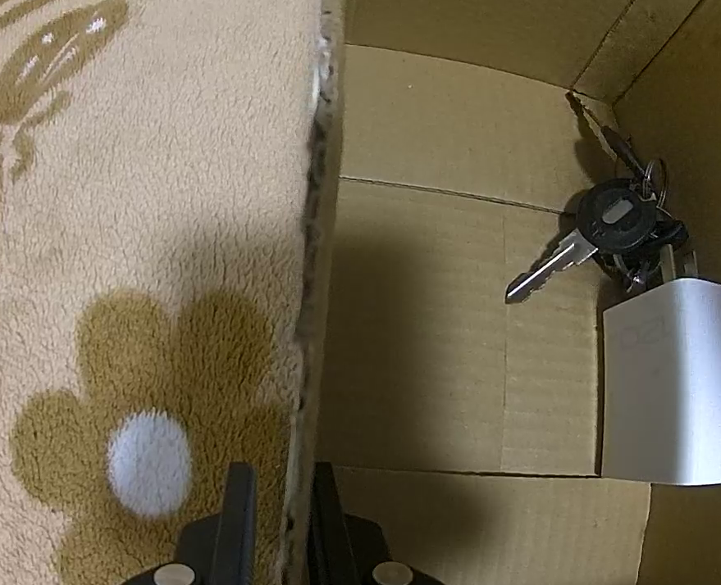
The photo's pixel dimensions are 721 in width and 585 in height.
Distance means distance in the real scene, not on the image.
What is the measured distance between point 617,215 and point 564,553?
121mm

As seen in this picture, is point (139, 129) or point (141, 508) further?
point (139, 129)

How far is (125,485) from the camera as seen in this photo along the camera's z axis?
0.149 m

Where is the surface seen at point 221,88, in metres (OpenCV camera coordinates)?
(-0.056, -0.090, 0.201)

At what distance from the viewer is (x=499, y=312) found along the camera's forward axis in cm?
17.4

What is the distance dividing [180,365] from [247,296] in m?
0.033

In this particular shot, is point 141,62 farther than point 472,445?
Yes

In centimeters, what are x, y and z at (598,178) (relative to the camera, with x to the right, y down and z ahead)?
(10.3, -5.0, 19.7)

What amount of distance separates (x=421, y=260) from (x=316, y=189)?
0.120 meters

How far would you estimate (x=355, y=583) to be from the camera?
0.239 ft

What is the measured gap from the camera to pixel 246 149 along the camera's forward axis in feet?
0.625

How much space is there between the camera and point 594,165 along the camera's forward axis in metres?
0.199

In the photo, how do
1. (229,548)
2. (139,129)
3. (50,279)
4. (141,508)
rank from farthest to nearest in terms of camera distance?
1. (139,129)
2. (50,279)
3. (141,508)
4. (229,548)

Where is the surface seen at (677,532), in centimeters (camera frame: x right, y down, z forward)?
(12.1, 8.1, 14.4)

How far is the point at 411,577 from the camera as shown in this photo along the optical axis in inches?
2.88

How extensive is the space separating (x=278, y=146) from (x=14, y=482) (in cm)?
16.5

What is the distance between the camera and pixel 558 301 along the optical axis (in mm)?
178

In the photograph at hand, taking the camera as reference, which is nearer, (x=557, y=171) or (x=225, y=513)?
(x=225, y=513)

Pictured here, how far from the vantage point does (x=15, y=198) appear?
0.598ft

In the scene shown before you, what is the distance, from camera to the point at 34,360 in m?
0.160

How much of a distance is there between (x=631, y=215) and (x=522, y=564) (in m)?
0.128

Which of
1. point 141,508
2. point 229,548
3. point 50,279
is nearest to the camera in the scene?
point 229,548

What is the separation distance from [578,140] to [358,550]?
19.1cm
